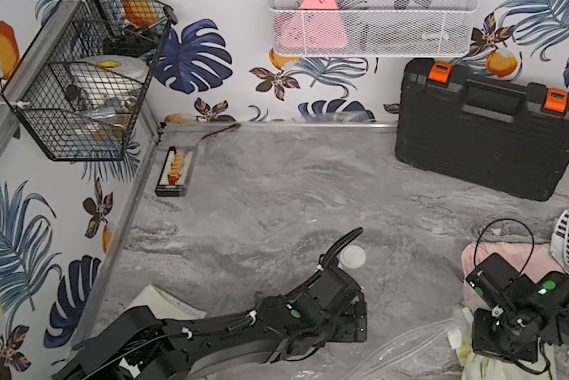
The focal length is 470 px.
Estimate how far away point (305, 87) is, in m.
1.184
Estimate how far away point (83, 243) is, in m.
0.985
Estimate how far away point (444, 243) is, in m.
1.017
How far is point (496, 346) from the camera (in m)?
0.735
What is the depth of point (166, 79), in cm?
116.4
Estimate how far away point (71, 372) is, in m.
0.458
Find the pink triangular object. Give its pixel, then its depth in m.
(319, 25), 0.911 m
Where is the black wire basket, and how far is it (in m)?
(74, 94), 0.859 m
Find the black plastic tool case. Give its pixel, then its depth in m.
(524, 141), 0.936 m
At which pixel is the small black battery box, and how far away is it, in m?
(173, 176), 1.112 m
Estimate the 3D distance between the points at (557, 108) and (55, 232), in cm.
95.9
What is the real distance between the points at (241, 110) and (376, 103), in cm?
35.8
